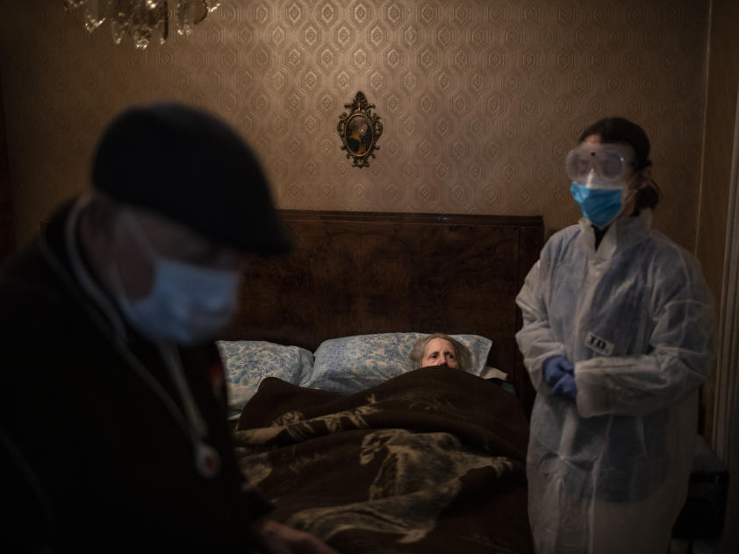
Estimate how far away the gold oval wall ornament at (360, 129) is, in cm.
302.0
